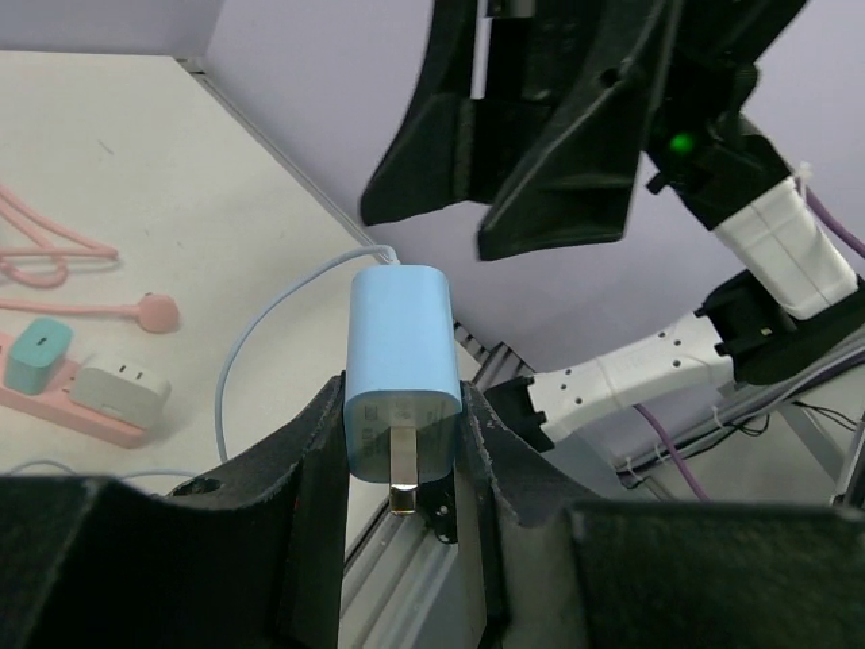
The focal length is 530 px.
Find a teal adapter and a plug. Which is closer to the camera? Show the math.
Teal adapter: pixel (38, 354), depth ≈ 38.1 cm
Plug: pixel (399, 365), depth ≈ 11.6 cm
Comparison: 11.6 < 38.1
Answer: plug
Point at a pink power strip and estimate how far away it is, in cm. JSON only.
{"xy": [68, 413], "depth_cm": 41.1}
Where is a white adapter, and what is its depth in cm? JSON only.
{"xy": [119, 386], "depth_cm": 39.7}
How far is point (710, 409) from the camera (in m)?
0.79
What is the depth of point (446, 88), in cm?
23.3
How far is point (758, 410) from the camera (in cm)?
73.8
